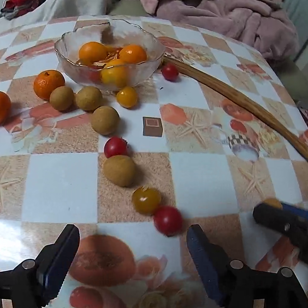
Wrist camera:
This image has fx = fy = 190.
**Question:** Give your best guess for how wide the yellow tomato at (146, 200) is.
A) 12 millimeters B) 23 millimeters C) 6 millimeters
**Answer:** B

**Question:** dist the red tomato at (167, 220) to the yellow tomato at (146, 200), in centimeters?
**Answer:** 2.1 centimeters.

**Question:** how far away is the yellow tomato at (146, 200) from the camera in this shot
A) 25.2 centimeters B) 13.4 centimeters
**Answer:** B

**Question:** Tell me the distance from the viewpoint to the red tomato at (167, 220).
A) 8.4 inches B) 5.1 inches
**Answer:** B

